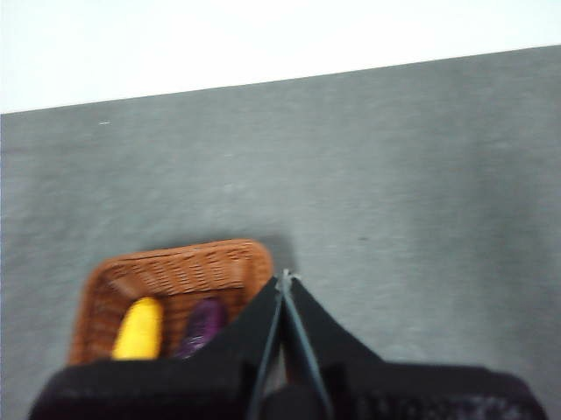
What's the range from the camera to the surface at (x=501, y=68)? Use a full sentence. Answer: The z-distance from the camera to the surface at (x=501, y=68) is 58.7 centimetres.
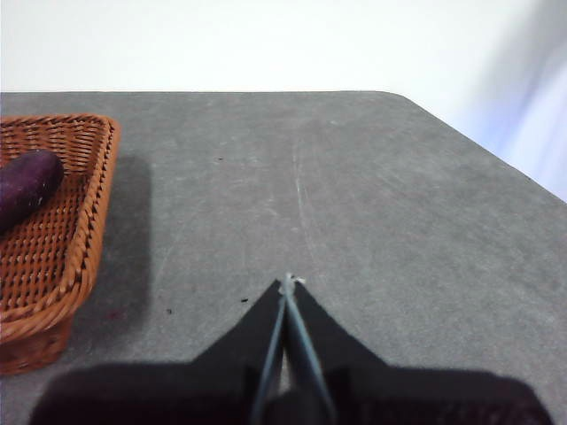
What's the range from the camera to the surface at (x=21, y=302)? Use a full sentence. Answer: The z-distance from the camera to the surface at (x=21, y=302) is 26.9 centimetres.
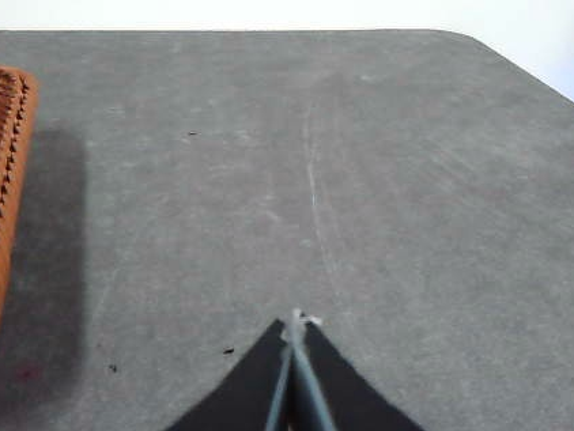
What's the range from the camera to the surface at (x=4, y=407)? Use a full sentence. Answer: The z-distance from the camera to the surface at (x=4, y=407) is 26.7 centimetres.
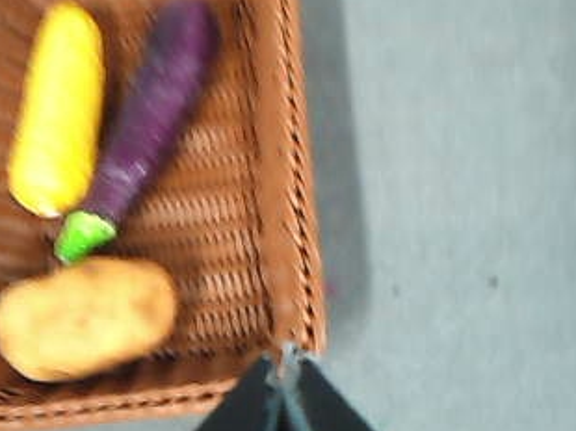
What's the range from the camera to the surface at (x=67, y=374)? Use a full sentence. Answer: The z-distance from the camera to the surface at (x=67, y=374) is 42.9 centimetres.
